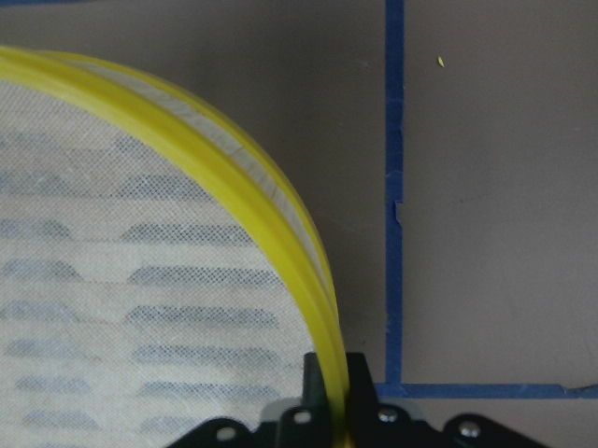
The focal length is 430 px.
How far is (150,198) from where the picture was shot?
14.8cm

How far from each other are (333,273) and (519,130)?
0.134m

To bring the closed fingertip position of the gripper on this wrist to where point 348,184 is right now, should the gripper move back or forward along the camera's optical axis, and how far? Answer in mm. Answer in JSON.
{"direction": "forward", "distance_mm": 93}

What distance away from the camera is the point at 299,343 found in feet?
0.521

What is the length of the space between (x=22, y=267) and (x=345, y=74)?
0.182 m

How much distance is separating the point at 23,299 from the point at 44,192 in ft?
0.146

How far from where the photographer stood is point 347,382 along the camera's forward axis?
0.424ft

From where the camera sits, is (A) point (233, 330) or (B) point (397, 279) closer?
(A) point (233, 330)

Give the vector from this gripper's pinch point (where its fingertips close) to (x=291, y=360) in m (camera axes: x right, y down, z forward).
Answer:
(-0.015, -0.007, 0.001)

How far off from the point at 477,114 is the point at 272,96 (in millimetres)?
116

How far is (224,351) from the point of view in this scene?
16.3 centimetres

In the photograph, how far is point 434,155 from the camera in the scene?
0.248 m

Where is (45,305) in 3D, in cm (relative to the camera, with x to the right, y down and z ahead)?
(-9.6, 3.1, 16.3)

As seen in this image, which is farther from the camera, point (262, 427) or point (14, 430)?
point (14, 430)

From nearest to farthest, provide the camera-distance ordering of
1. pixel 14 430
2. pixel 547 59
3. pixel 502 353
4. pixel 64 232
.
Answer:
pixel 64 232 → pixel 14 430 → pixel 547 59 → pixel 502 353

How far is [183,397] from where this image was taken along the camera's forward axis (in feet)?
0.555

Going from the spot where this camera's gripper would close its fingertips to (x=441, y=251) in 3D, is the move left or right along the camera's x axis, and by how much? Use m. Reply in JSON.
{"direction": "right", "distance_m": 0.071}

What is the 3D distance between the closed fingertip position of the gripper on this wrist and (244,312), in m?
0.041

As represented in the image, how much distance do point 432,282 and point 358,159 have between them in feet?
0.282

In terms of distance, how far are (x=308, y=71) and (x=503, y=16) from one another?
0.356ft

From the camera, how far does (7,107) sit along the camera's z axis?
5.30 inches

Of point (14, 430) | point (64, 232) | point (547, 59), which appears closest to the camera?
point (64, 232)

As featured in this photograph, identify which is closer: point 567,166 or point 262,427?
point 262,427

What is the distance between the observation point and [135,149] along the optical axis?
5.54 inches

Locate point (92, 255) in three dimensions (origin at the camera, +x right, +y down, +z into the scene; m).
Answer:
(-0.075, 0.011, 0.157)

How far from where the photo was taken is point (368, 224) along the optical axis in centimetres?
25.6

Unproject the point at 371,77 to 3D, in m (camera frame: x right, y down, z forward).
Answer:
(0.039, -0.082, 0.242)
